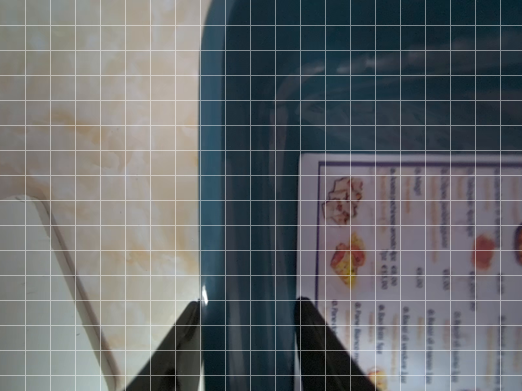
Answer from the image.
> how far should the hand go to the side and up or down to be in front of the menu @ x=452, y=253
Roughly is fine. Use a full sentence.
The planar move that aligns the end effector with the menu @ x=452, y=253 is 0.10 metres right and 0.01 metres up.
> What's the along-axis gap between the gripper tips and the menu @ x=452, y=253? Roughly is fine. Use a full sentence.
To be level with the menu @ x=452, y=253, the gripper must still advance 0.02 metres.
